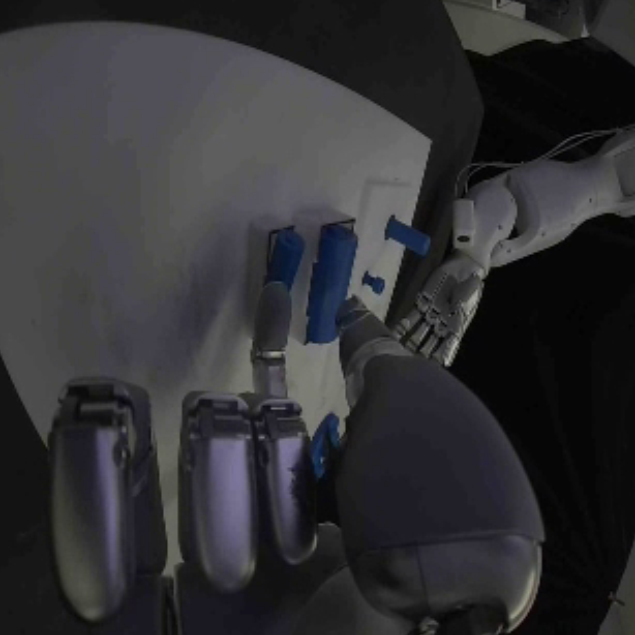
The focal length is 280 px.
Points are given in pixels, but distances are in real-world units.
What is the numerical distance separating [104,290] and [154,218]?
2.8 cm

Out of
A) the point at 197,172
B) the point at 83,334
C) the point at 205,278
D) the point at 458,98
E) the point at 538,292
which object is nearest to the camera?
the point at 83,334

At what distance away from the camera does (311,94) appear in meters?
0.14

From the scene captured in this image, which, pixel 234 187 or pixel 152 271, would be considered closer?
pixel 152 271

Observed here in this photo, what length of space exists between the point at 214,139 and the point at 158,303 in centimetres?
5.8

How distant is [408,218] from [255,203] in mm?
247

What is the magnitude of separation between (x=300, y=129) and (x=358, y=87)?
62 mm

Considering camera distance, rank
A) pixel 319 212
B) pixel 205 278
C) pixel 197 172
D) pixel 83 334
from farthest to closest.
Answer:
pixel 319 212
pixel 205 278
pixel 197 172
pixel 83 334

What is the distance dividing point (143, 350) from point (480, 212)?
0.49 metres

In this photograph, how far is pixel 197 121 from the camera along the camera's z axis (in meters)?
0.09

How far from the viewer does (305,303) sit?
178mm

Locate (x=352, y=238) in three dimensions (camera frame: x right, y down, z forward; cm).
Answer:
(2.1, -3.8, 16.7)

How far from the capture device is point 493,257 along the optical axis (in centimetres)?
42.8

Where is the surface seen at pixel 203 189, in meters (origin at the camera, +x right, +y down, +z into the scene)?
(-0.047, -0.044, 0.107)

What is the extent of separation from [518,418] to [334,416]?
2.697ft

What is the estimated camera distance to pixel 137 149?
79 millimetres

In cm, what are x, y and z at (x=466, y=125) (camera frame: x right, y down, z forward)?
(28.0, -30.3, 45.2)

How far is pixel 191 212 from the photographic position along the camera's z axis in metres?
0.11

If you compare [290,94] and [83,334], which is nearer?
[83,334]

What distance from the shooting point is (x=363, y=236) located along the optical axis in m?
0.23

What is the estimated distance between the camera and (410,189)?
0.30m

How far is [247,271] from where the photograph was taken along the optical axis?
0.14 m

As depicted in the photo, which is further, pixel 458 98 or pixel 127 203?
pixel 458 98
